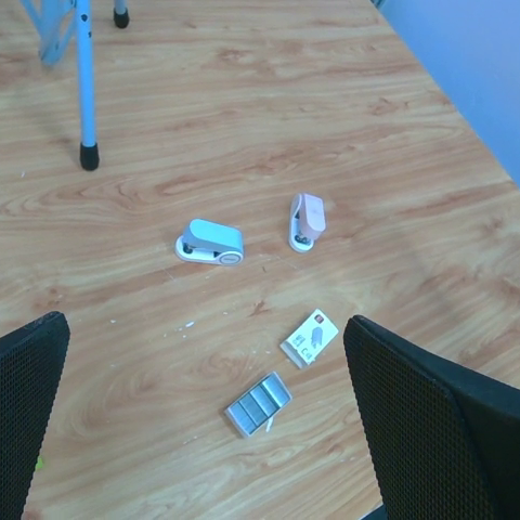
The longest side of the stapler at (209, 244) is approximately 0.064 metres.
